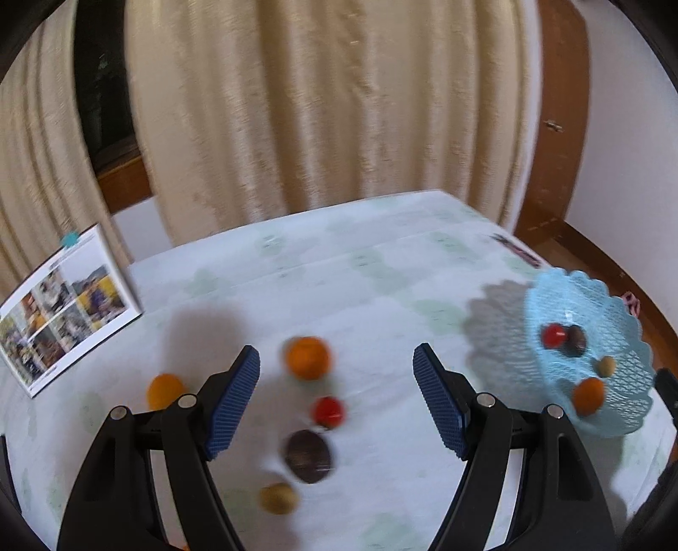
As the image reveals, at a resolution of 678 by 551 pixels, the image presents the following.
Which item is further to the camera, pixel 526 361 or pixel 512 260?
pixel 512 260

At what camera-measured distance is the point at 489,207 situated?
81.8 cm

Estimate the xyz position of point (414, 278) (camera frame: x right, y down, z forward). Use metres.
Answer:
(0.097, -0.001, 0.311)

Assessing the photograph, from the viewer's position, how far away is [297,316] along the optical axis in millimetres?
277

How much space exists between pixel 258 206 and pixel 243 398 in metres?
0.52

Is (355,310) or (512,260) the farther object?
(512,260)

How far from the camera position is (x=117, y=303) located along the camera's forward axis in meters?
0.26

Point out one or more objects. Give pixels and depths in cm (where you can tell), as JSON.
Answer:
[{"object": "photo booklet", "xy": [64, 305]}, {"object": "red tomato", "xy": [327, 411], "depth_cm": 17.7}, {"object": "small orange", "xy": [164, 390], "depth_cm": 17.8}, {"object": "tan fruit", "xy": [278, 498], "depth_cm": 12.4}, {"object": "blue lattice basket", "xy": [627, 420]}, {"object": "dark purple fruit", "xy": [308, 456], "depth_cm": 14.7}]

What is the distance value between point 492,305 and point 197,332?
1.128 feet

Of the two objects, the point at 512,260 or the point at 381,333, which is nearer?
the point at 381,333

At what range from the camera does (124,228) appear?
0.52 meters

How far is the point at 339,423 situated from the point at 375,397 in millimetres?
39

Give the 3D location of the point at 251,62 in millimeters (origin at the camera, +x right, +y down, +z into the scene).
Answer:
(-189, -486, 411)

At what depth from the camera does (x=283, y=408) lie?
19.9 cm

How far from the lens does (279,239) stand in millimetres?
388

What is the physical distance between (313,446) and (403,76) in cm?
80.0

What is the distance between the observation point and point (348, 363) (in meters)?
0.23

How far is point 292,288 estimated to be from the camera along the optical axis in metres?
0.31
